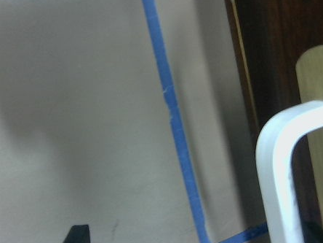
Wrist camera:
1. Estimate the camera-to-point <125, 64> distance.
26.8 centimeters
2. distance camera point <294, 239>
14.5 centimeters
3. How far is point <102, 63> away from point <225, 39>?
10.7 centimeters
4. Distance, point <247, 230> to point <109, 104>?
18.2 centimeters
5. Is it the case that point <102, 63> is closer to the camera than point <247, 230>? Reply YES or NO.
YES
